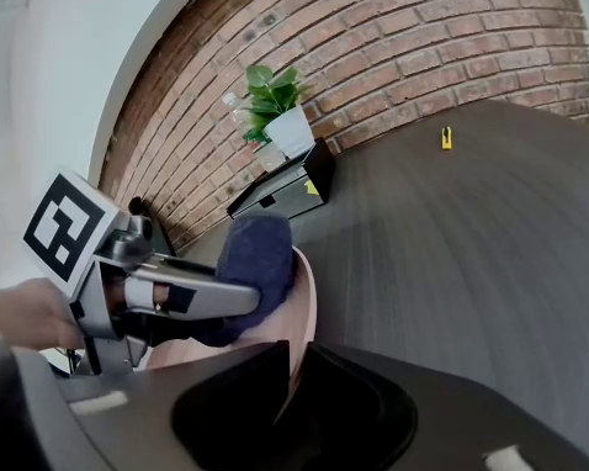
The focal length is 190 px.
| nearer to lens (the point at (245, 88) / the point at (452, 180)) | point at (452, 180) |
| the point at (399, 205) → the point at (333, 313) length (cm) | 15.1 |
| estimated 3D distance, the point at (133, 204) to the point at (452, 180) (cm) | 116.8 |
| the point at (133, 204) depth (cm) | 77.2 |
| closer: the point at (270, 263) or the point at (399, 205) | point at (270, 263) |
